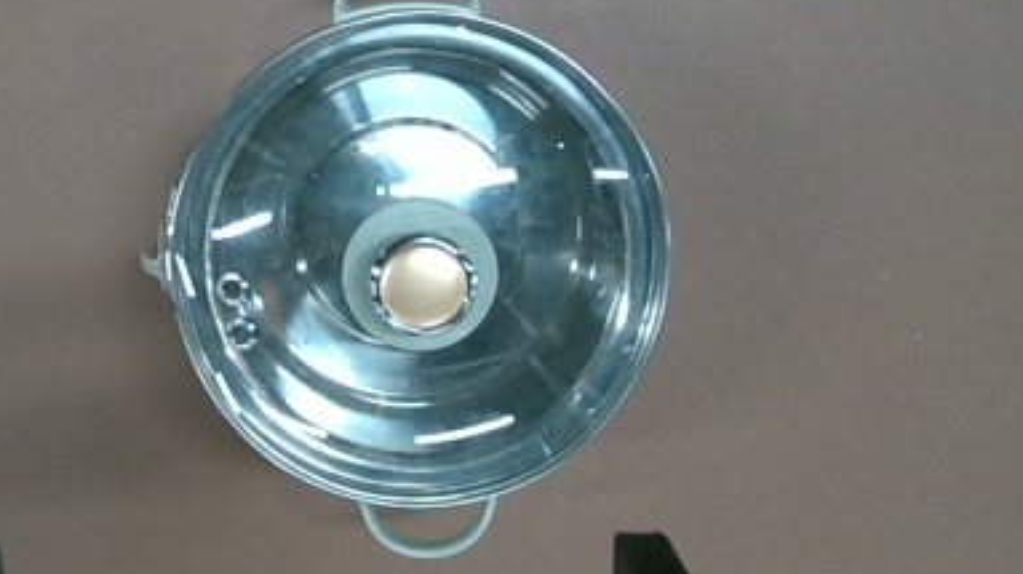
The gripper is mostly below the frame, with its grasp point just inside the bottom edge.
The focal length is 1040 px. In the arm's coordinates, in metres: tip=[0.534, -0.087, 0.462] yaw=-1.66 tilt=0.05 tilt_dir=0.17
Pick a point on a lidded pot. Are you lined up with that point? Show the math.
Lidded pot: at (428, 284)
Spot straight below the gripper: (356, 269)
Offset right in the picture ≈ 0.031 m
Offset up in the picture ≈ -0.005 m
Picture right, in the arm's axes = (cos(yaw), sin(yaw)) = (cos(-1.66), sin(-1.66)) = (-0.089, -0.996)
Picture up, in the arm's axes = (-sin(yaw), cos(yaw)) = (0.996, -0.089)
Move = offset right × picture right + offset up × picture up = 0.031 × (-0.089, -0.996) + (-0.005) × (0.996, -0.089) = (-0.008, -0.030) m
Target = tip + move = (0.534, -0.087) + (-0.008, -0.030) = (0.526, -0.117) m
Length of the move = √((-0.008)² + (-0.030)²) = 0.031 m
Lined up (within 0.02 m)? 0.031 ≥ 0.02, so no
